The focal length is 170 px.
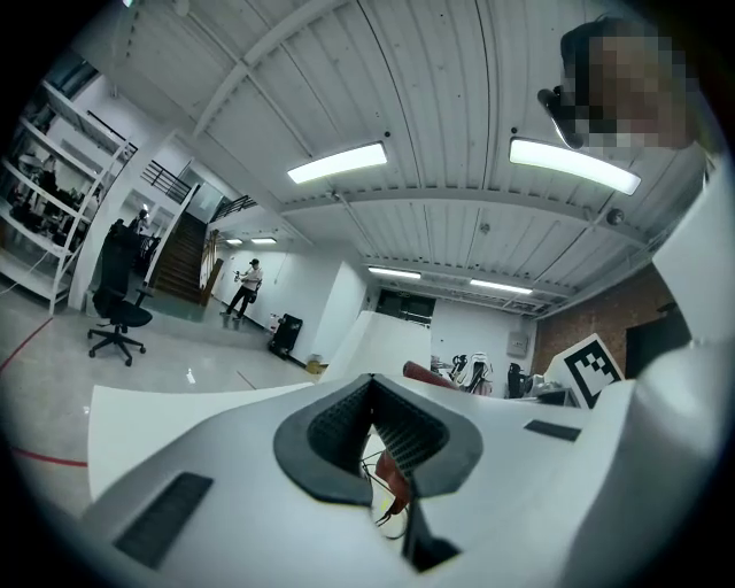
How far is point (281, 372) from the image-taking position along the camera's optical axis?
8.520ft

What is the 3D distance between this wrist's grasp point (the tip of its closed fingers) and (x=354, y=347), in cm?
17.2

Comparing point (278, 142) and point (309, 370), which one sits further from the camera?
point (309, 370)

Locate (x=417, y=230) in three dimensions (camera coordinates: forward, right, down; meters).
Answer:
(2.845, 0.843, -1.074)

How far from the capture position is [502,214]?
184.1cm

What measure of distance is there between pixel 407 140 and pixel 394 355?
6.673 feet

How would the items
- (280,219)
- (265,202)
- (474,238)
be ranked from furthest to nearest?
(280,219) → (265,202) → (474,238)

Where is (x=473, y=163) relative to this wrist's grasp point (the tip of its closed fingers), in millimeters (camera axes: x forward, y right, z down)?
(1282, 1083, -1392)

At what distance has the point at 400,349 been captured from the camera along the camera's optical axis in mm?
280

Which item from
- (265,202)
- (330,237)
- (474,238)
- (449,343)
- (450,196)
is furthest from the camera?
(449,343)

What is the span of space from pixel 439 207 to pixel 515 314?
414.4 cm

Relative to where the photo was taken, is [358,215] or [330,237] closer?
[358,215]

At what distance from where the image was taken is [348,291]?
13.452 feet

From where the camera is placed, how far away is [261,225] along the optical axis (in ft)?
13.391

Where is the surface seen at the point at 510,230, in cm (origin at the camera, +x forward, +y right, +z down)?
(201.6, 204.6, -89.6)

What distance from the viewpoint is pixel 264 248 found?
487.2 centimetres

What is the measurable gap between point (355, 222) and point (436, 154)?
1.793 metres

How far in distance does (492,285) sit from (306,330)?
386.3 centimetres

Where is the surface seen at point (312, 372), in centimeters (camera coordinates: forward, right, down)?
(310.4, -108.1, 156.6)

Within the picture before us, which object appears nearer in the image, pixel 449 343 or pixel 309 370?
pixel 309 370

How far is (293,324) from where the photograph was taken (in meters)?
3.456

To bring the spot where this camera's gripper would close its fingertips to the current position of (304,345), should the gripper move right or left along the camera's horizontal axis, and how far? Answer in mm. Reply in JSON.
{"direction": "left", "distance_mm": 1304}

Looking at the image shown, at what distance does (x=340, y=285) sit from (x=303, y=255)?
1.341 metres

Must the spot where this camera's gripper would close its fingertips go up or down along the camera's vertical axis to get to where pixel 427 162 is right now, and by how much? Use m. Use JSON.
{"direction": "up", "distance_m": 1.481}

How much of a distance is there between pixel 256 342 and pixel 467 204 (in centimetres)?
433.1

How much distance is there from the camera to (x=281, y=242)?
4659mm

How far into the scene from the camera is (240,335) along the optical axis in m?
2.902
